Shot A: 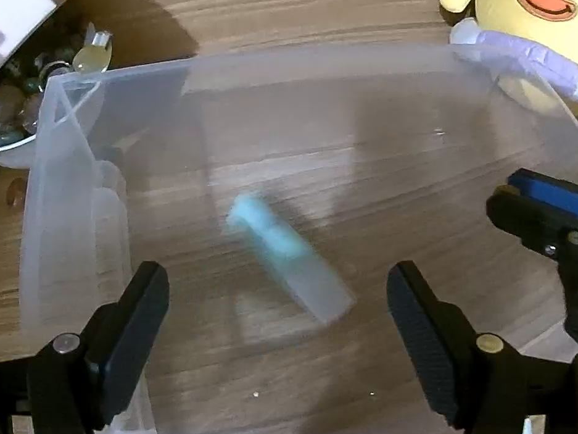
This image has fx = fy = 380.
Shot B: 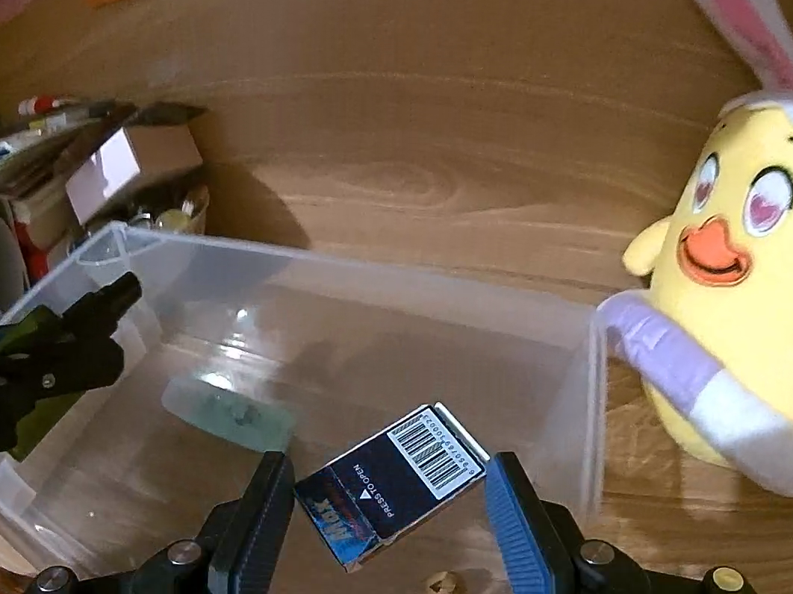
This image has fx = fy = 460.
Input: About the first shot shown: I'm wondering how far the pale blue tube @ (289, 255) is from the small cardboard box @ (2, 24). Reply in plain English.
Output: The estimated distance from the pale blue tube @ (289, 255) to the small cardboard box @ (2, 24) is 0.180 meters.
